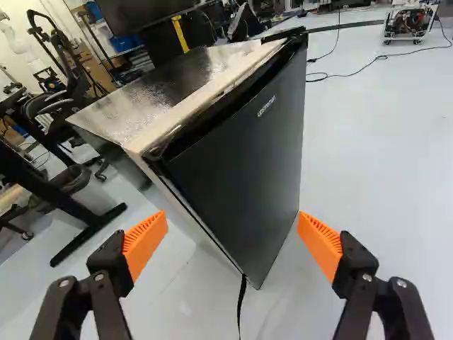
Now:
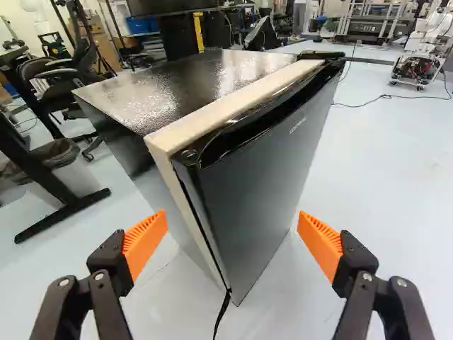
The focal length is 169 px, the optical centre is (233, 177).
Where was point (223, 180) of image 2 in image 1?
[196, 168]
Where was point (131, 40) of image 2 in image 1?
[119, 59]
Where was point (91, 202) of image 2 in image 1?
[111, 218]
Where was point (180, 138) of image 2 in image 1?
[150, 139]
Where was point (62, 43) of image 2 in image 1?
[56, 76]
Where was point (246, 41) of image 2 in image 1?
[229, 33]
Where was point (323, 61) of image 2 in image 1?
[284, 39]
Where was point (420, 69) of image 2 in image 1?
[413, 21]
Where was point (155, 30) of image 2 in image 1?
[139, 44]
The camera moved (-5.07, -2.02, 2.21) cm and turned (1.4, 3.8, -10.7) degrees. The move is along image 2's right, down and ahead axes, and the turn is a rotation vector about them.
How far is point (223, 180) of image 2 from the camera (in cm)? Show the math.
Same point in image 1: (196, 168)
Lens distortion: small
Without the rotation = (196, 168) rotated by (-1.4, -3.8, 10.7) degrees = (186, 164)
Disparity in x = 186 - 223 = -37 px
Pixels from centre = 186 - 233 = -47 px
Depth = (focal length · move right - pixels from centre · move ahead) / disparity = (169 · (-5.07) - (-47) · 2.21) / (-37) = (-856.83 - (-103.87)) / (-37) = -752.96 / (-37) = 20.4 cm
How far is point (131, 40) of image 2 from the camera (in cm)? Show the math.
Same point in image 1: (119, 59)
Lens distortion: small
Without the rotation = (119, 59) rotated by (-1.4, -3.8, 10.7) degrees = (129, 40)
Disparity in x = 129 - 131 = -2 px, too small to triangulate
Depth ≈ 363.3 cm
